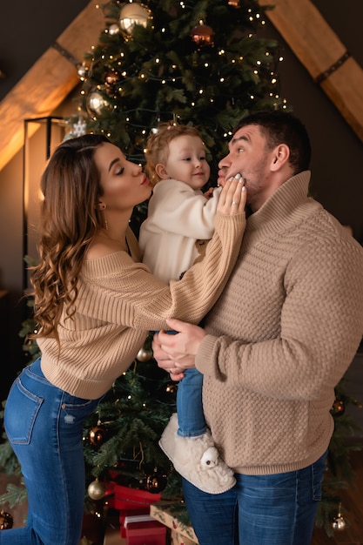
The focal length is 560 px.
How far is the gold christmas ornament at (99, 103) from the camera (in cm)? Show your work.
Opposite edges: (91, 92), (107, 107)
True size ≈ 9.5 cm
Size in pixels = √((107 − 91)² + (107 − 92)²) = 22 px
Depth = focal length × true size ÷ size in pixels = 560 × 9.5 ÷ 22 = 241.8 cm
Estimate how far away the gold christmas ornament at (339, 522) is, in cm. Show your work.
Opposite edges: (339, 514), (339, 531)
True size ≈ 7.6 cm
Size in pixels = 531 − 514 = 17 px
Depth = focal length × true size ÷ size in pixels = 560 × 7.6 ÷ 17 = 250.4 cm
